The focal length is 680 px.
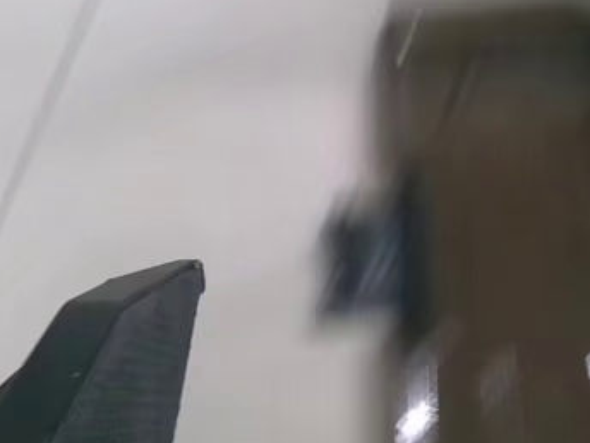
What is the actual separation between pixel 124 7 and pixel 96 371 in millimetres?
250

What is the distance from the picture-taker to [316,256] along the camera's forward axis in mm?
205

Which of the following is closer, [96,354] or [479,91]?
[96,354]

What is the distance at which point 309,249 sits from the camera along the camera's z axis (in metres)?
0.207

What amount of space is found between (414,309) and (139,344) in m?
0.119

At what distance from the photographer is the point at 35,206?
0.793ft

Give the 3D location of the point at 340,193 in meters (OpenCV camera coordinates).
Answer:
(0.015, -0.009, 0.216)

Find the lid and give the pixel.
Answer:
(542, 332)

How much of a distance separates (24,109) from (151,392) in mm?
214

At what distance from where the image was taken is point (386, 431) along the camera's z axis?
17.3 centimetres

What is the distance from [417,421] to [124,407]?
4.50 inches

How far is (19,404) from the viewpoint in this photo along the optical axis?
6.6cm

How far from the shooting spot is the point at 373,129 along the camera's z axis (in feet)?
0.743

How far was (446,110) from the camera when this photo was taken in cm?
22.1

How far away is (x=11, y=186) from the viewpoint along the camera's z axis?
249 mm

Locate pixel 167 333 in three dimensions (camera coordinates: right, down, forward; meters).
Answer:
(-0.016, 0.015, 0.090)

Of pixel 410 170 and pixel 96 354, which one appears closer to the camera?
pixel 96 354
